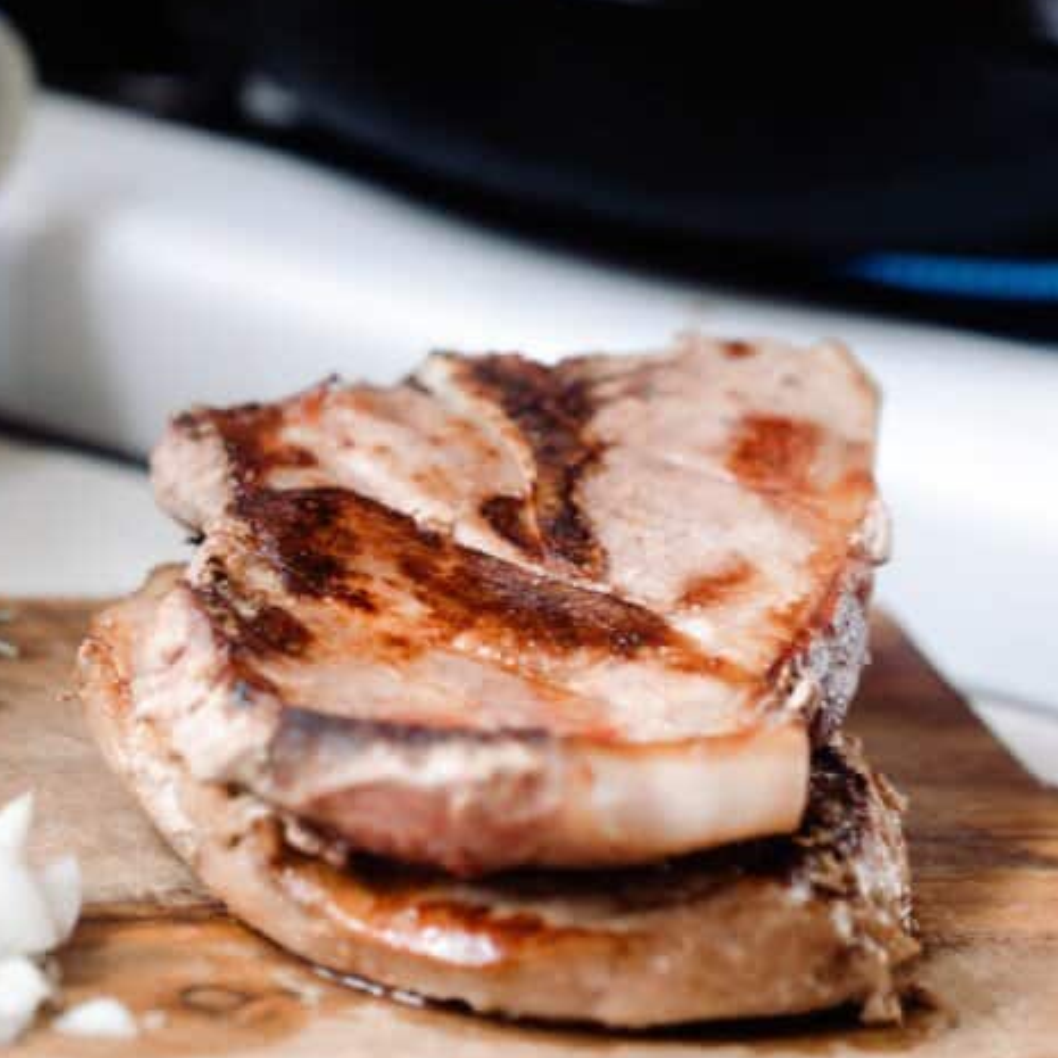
| the stack of pork chop depth from viewpoint (centimetres) | 60.2 |
| far object the spot at pixel [656, 815] vs the spot at pixel [233, 331] | spot at pixel [233, 331] |
| sensor-to-spot at pixel [476, 101] distance (centimetres) | 77.3 |
